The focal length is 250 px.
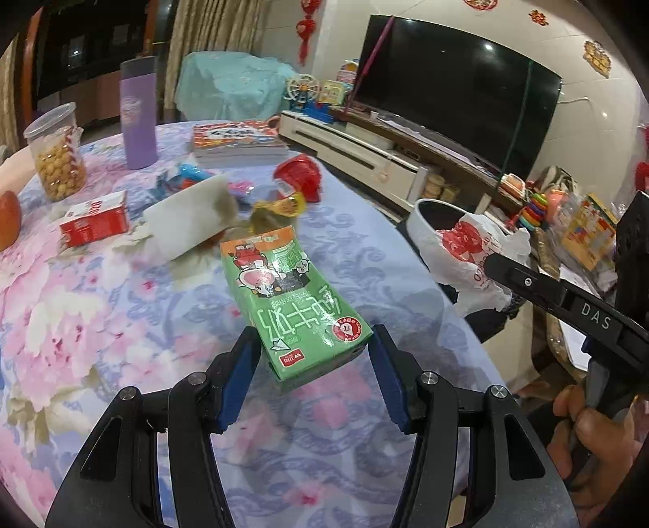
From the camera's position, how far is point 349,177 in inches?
59.25

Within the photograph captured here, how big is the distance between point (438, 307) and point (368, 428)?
0.135m

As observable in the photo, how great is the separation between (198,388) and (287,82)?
6.693 feet

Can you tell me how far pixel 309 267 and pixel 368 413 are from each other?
0.105 metres

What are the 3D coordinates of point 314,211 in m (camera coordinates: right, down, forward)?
(0.003, -0.065, 0.288)

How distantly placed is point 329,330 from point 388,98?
159.1cm

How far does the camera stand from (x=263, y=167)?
0.375 metres

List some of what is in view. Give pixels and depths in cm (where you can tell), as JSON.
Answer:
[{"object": "green milk carton", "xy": [292, 301], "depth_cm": 11.3}, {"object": "purple flask", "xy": [138, 118], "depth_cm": 26.7}, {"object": "white block", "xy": [191, 219], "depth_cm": 18.9}, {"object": "red carton", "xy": [95, 219]}, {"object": "bench", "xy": [81, 309]}, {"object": "red packet", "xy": [298, 179], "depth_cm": 29.0}]

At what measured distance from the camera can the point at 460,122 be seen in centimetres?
99.4

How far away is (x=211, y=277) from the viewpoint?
0.652 ft

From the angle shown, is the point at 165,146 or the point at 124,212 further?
the point at 165,146

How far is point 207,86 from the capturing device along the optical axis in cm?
142.5

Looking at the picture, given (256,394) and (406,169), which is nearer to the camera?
(256,394)

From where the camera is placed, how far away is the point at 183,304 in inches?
6.90

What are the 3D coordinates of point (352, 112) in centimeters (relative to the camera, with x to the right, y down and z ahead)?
(25.2, -96.8, 133.7)

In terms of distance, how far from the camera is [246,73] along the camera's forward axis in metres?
1.492

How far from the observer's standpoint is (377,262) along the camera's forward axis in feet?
0.806

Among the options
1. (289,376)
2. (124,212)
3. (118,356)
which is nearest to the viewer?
(289,376)
